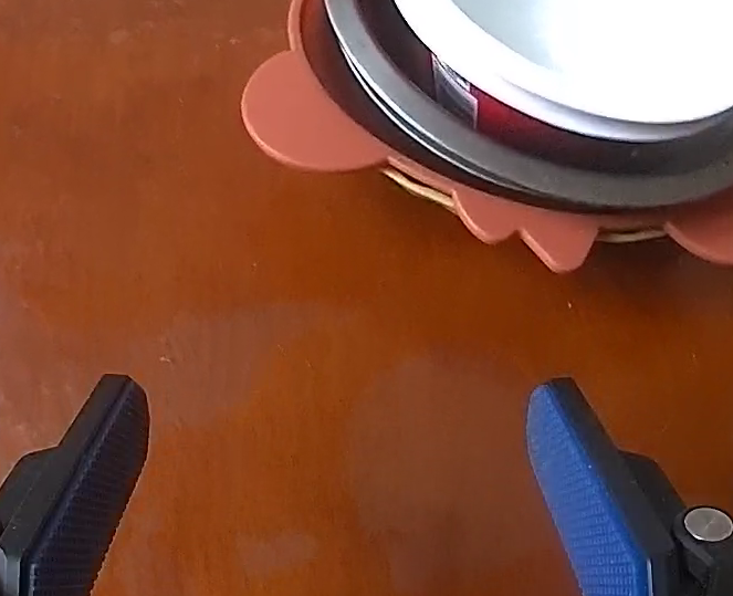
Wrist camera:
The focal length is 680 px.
Operator: Judging by depth only, is pixel x=488, y=254 nearer to the viewer than pixel x=606, y=107?
Robot: No.
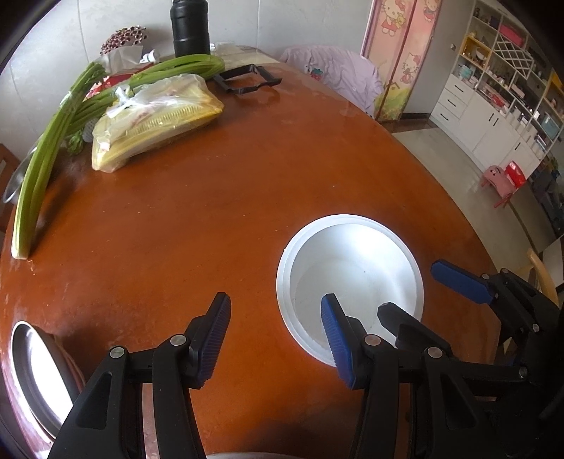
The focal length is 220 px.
Operator: Judging by depth only, is pixel x=406, y=339 nearer to the viewer than pixel x=184, y=147?
Robot: Yes.
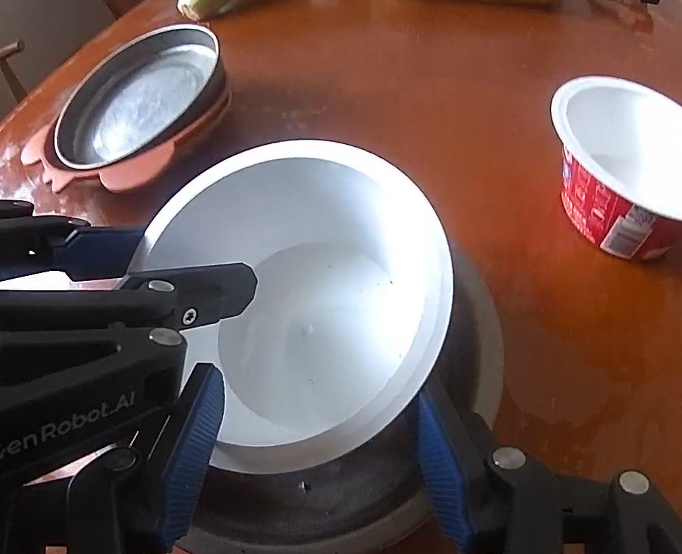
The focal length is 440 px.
Operator: Judging by depth only, is pixel x=181, y=478 nearer to the viewer than pixel x=681, y=140?
Robot: Yes.
